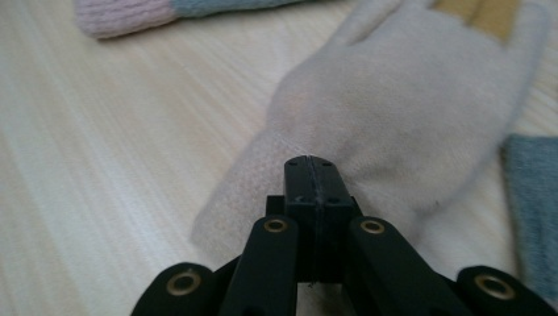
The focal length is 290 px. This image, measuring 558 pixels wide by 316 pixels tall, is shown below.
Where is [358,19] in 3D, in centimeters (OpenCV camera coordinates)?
(4.0, -7.0, 14.3)

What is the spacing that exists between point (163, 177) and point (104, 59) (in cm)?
8.1

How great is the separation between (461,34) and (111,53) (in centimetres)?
18.4

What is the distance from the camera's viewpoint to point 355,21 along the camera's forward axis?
0.142 m

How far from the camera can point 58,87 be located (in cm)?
15.3

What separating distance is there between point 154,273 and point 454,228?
0.123 metres

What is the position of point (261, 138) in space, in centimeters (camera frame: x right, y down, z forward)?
(-0.7, -0.7, 11.3)

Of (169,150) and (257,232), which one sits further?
(169,150)

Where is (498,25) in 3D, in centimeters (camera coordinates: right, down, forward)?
(10.0, -6.0, 13.0)

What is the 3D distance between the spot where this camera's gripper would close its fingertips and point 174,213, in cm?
5.8

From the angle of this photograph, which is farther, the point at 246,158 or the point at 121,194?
the point at 121,194

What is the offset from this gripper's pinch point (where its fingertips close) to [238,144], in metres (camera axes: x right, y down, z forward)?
(-0.027, -0.013, 0.022)

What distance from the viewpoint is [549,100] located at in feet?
0.427

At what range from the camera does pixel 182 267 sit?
0.200 ft

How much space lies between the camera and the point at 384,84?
12.7cm

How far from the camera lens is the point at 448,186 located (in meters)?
0.101

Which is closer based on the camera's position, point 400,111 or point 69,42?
point 400,111

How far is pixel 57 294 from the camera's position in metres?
0.116

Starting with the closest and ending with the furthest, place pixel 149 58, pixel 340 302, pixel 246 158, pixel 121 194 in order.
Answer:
pixel 340 302
pixel 246 158
pixel 121 194
pixel 149 58

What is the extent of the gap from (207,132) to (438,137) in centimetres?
10.2

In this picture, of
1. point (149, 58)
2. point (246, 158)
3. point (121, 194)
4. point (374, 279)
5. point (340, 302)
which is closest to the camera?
point (374, 279)

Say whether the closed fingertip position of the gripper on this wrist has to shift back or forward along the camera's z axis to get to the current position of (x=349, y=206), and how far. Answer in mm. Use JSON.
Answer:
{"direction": "back", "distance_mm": 38}

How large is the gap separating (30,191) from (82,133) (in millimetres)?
34

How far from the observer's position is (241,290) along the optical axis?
0.052 meters

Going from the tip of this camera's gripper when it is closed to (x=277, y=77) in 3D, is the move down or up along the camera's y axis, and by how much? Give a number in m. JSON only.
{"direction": "up", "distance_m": 0.048}

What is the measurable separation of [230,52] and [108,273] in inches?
4.69

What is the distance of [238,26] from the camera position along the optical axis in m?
0.159
